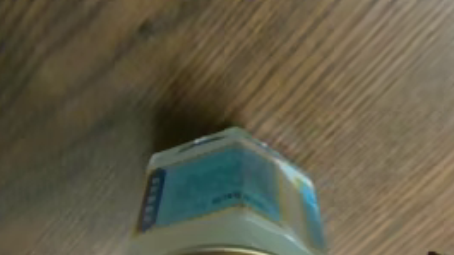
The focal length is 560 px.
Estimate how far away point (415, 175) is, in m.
0.136
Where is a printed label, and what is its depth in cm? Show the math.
Position in the image: (221, 182)
Edge pixels: (147, 192), (275, 183)
Apparent size = sqrt((275 - 147)**2 + (192 - 183)**2) = 128 px
True size ~ 2.7 cm
Distance from the camera = focal length * true size / apparent size = 560 * 2.7 / 128 = 11.8 cm
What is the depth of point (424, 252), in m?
0.147
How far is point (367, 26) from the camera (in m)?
0.120
